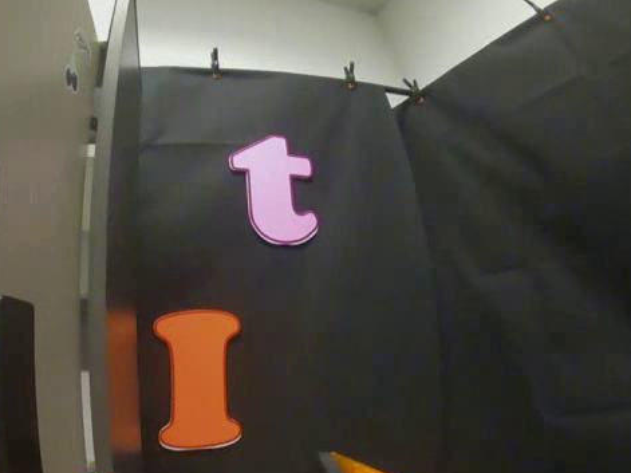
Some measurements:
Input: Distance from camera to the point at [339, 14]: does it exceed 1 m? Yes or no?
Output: Yes.
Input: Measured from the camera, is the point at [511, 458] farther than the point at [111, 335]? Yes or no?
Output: Yes.
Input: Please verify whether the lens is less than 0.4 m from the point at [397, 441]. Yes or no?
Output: No.
